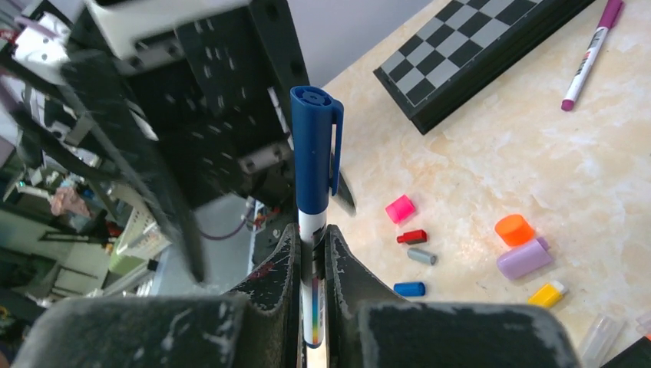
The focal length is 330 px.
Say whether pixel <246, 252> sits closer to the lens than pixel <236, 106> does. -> No
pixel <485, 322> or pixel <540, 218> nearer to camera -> Pixel <485, 322>
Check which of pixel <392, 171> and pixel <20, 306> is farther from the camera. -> Pixel <20, 306>
